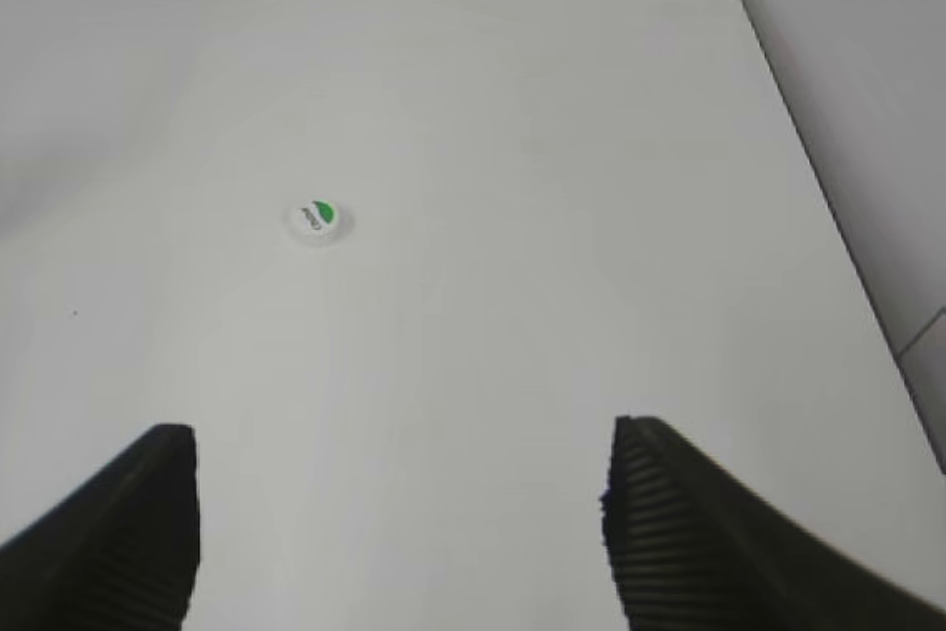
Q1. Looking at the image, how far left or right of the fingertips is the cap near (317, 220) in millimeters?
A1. left by 49

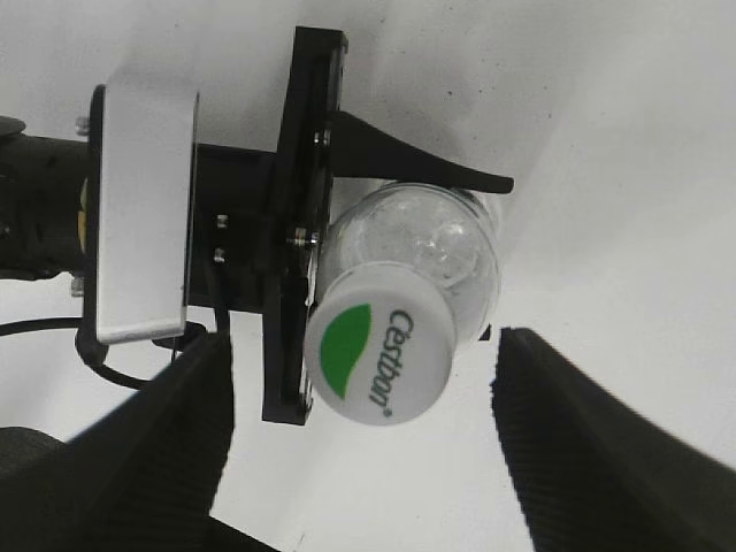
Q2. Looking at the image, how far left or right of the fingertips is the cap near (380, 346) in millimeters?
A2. right by 3

